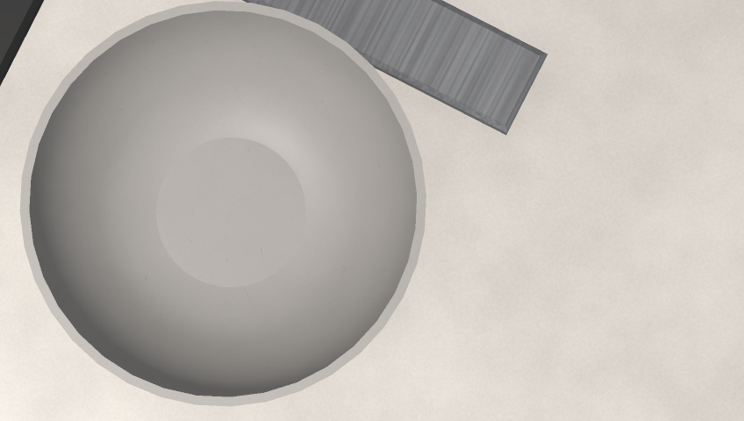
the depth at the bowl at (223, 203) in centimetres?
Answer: Maybe 95.7 cm.
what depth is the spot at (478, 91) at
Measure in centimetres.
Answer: Maybe 95.1 cm.
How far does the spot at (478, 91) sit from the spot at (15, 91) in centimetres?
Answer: ~15.7 cm
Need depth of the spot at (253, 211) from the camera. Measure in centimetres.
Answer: Maybe 95.7 cm.
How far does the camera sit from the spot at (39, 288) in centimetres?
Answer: I'd estimate 90.6 cm.
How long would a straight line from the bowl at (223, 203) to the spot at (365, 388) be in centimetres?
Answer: Around 7.9 cm.
